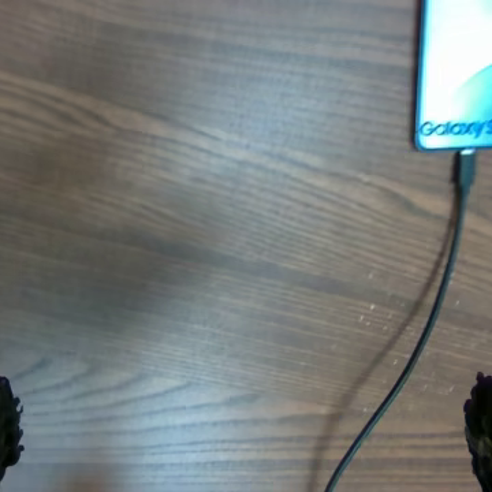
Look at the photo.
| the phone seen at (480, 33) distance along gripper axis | 22.4 cm. |
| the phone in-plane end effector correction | Right by 15.0 cm, up by 7.1 cm. |
